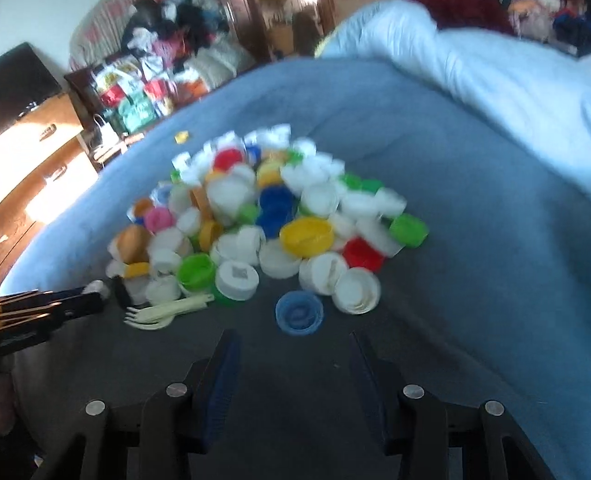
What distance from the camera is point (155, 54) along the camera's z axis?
125.6cm

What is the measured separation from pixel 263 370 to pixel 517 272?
0.678 ft

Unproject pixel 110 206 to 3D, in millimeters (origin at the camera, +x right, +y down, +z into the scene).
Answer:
(-296, -60, 386)

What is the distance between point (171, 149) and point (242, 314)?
0.450m

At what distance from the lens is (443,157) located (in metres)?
0.318

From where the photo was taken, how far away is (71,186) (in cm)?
89.9

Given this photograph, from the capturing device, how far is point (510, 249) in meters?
0.195

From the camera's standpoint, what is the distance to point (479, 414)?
0.192 ft

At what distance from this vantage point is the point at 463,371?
5.16 inches

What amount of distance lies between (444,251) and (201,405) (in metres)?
0.203

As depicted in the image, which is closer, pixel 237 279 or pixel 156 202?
pixel 237 279

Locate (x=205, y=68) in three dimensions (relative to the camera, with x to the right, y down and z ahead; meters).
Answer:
(-0.526, -1.030, 1.405)

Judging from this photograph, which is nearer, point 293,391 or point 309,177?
point 293,391

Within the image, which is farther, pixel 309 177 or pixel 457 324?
pixel 309 177

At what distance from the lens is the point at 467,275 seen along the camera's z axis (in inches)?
7.24

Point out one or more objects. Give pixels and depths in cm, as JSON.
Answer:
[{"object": "blue cap", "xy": [299, 312], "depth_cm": 17.8}]

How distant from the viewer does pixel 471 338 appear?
0.146 meters

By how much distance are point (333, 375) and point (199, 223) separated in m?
0.175
